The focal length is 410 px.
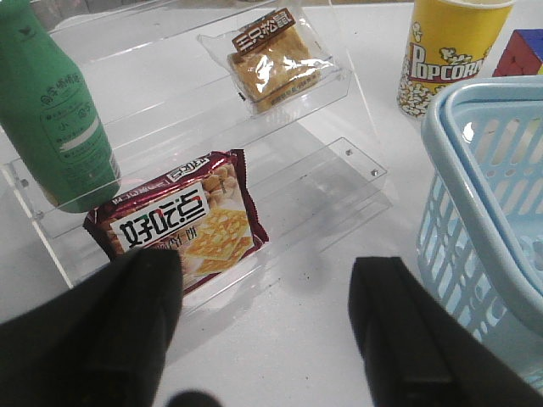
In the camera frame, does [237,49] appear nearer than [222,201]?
No

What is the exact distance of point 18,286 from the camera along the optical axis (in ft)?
1.414

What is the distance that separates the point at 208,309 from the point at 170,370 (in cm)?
6.4

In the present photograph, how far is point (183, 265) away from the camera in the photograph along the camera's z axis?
383mm

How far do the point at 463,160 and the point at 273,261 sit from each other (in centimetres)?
23.1

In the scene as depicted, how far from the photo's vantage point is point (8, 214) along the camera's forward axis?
49.3 cm

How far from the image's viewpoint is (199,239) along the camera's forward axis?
0.380 meters

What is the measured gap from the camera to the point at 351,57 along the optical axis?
72.1cm

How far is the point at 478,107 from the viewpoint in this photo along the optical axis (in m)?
0.352

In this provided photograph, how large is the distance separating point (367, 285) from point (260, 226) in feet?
1.111

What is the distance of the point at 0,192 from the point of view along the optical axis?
1.691 feet

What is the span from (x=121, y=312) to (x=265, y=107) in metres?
0.347

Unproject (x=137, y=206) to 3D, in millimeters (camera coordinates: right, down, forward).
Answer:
(-108, 17, 336)

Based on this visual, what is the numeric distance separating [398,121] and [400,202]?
0.153 meters

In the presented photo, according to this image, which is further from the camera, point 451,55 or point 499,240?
point 451,55

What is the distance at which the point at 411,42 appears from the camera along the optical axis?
543mm

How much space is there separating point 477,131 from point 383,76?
1.097 feet

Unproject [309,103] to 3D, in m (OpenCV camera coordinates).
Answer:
(0.040, -0.088, 0.449)

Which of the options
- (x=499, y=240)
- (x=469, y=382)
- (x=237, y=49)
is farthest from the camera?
(x=237, y=49)

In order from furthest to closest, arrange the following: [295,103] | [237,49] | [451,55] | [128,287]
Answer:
[451,55] → [295,103] → [237,49] → [128,287]

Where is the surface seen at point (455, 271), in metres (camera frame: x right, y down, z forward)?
(0.148, 0.071, 0.340)

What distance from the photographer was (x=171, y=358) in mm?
384

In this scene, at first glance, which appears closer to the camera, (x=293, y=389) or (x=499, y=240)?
(x=499, y=240)
